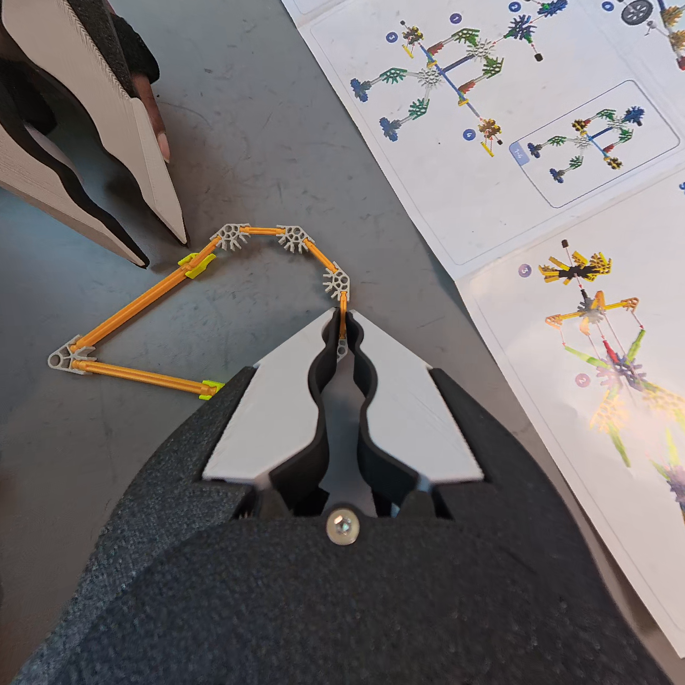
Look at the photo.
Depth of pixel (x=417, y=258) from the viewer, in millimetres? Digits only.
159
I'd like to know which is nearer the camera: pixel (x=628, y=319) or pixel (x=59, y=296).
pixel (x=628, y=319)
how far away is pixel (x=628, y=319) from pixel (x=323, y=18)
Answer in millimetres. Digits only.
247
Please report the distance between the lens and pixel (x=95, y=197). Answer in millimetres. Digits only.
178
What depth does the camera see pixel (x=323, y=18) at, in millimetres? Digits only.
178
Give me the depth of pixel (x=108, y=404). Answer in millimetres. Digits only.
164
